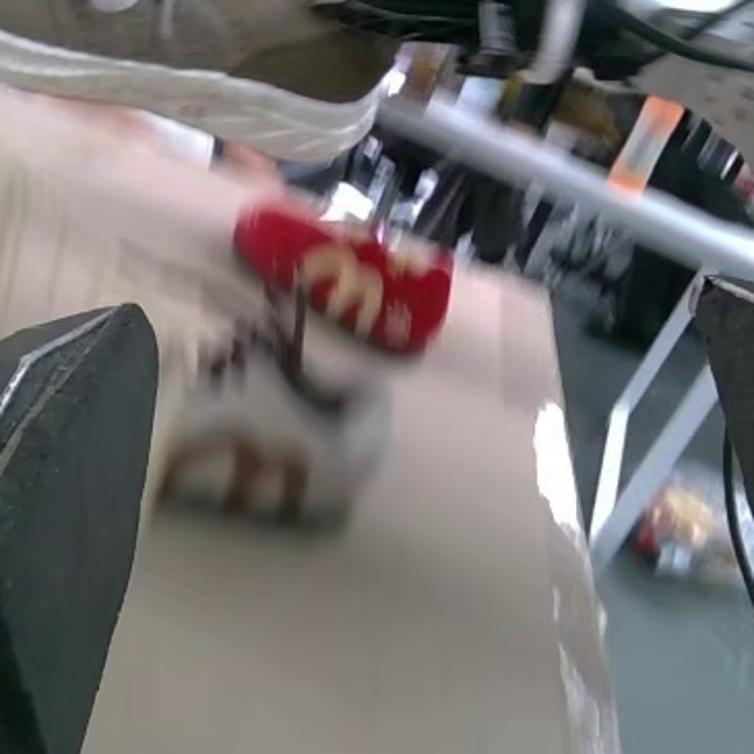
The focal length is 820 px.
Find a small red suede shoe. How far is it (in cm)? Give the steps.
Location: (387, 292)
Edge pixels: (236, 248), (446, 309)
Apparent size = sqrt((446 - 236)^2 + (309 - 248)^2) = 219 px
Real size: about 14.8 cm
Distance from the camera = focal length * real size / apparent size = 820 * 14.8 / 219 = 55.4 cm
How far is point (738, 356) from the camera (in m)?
0.092
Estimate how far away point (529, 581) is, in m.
0.391
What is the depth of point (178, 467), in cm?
34.7
